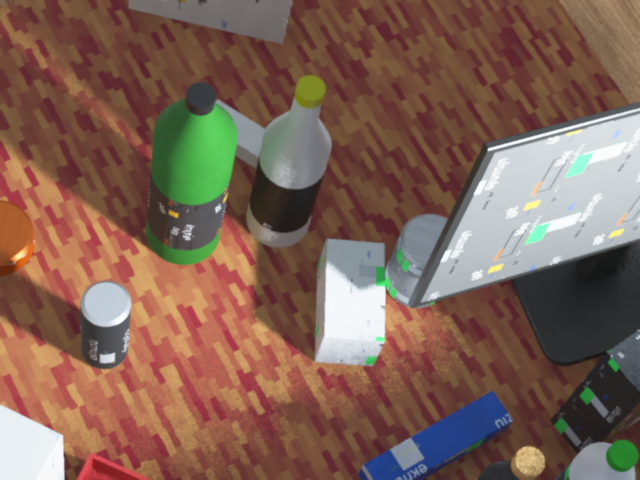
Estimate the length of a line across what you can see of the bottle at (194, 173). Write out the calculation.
Physical span ≈ 8.5 cm
Endpoints: (151, 169), (230, 177)
Span in the image = sqrt((230 - 151)^2 + (177 - 169)^2) = 79 px
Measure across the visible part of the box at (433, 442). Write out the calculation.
Physical span ≈ 4.6 cm
Endpoints: (425, 429), (446, 465)
Span in the image = sqrt((446 - 425)^2 + (465 - 429)^2) = 42 px
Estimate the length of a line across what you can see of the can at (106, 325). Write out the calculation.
Physical span ≈ 5.1 cm
Endpoints: (81, 325), (129, 325)
Span in the image = 129 - 81 = 48 px
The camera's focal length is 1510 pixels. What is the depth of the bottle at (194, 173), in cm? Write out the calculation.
Distance = focal length * physical span / span in the image = 1510 * 8.5 / 79 = 162.5 cm
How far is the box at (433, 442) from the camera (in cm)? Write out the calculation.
Distance = focal length * physical span / span in the image = 1510 * 4.6 / 42 = 165.4 cm
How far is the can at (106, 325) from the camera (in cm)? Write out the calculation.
Distance = focal length * physical span / span in the image = 1510 * 5.1 / 48 = 160.4 cm
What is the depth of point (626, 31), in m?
2.946
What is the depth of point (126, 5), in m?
1.920
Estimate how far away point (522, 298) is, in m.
1.804
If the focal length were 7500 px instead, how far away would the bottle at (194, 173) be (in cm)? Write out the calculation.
Distance = focal length * physical span / span in the image = 7500 * 8.5 / 79 = 807.0 cm
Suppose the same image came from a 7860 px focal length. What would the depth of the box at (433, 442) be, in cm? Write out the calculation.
Distance = focal length * physical span / span in the image = 7860 * 4.6 / 42 = 860.9 cm
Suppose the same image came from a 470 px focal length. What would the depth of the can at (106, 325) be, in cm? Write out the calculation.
Distance = focal length * physical span / span in the image = 470 * 5.1 / 48 = 49.9 cm
